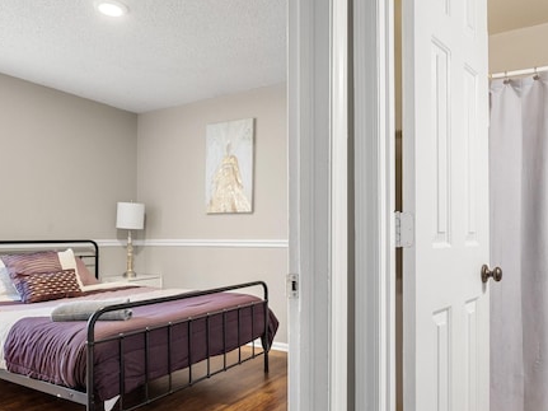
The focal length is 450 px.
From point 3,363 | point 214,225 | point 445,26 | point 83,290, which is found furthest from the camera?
point 214,225

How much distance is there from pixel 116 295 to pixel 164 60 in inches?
76.3

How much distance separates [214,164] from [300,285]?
3.77m

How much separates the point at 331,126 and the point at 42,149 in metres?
4.07

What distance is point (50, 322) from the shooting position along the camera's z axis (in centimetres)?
269

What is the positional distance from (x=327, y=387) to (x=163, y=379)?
2774 millimetres

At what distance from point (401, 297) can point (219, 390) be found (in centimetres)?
227

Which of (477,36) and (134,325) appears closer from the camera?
(477,36)

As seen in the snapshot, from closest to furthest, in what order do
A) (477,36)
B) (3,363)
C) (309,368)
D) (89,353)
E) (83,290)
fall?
(309,368) → (477,36) → (89,353) → (3,363) → (83,290)

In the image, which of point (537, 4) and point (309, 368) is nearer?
point (309, 368)

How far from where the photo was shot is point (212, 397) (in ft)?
10.1

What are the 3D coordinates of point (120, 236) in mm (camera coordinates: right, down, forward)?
(-1733, 352, 5223)

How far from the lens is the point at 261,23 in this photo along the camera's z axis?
3.13m

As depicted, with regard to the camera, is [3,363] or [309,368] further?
[3,363]

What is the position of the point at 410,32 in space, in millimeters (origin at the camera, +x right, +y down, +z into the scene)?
(387, -489, 1291)

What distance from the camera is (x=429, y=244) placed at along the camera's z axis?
51.9 inches

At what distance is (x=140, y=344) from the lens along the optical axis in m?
2.54

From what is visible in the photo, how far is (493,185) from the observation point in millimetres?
2439

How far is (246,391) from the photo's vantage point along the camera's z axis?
10.4 ft

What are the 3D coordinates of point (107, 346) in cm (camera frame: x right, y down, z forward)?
(-86, 73, 237)

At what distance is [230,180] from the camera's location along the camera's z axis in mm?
4694

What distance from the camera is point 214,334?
3.07 m

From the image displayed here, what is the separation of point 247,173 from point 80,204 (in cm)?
176
